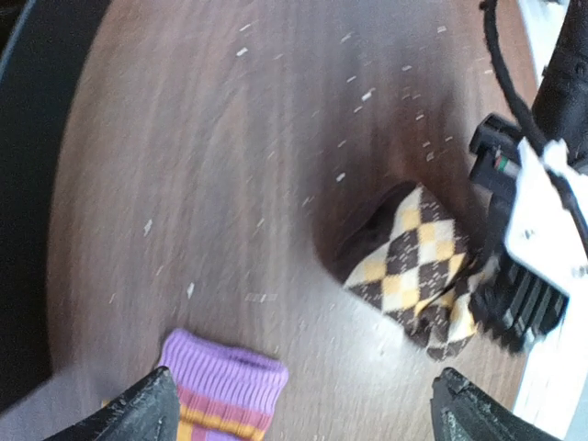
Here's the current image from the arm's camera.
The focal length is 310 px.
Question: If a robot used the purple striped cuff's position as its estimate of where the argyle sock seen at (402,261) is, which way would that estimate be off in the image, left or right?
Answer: left

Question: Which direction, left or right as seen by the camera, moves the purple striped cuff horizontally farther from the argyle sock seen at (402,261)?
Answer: left

